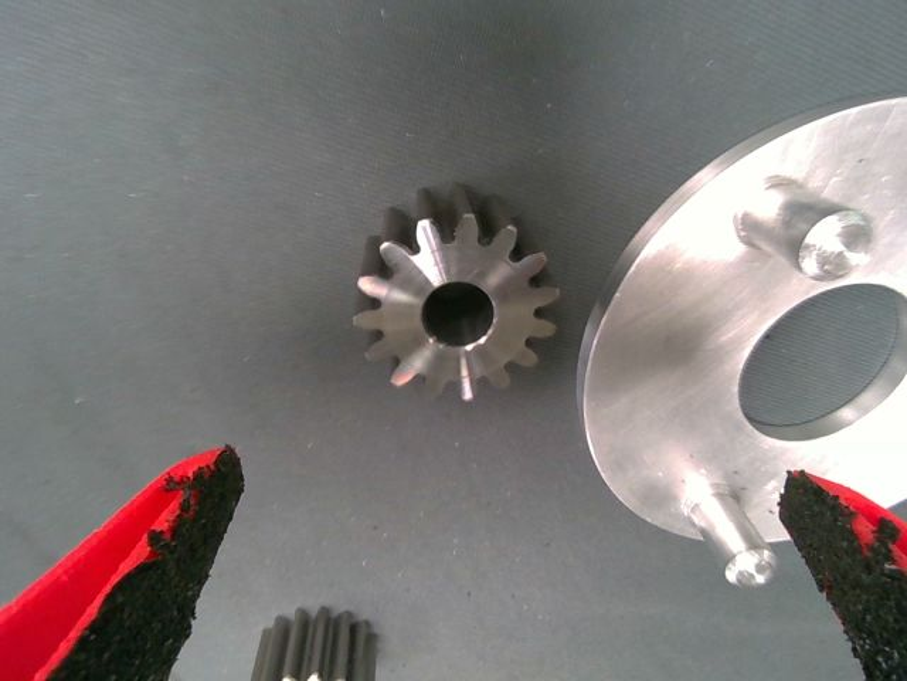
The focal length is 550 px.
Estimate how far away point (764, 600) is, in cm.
20.7
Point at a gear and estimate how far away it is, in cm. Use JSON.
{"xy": [455, 318], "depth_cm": 11.8}
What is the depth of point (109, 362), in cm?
13.3
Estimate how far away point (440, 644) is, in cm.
20.2
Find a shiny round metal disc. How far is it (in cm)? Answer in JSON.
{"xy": [713, 270], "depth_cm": 12.8}
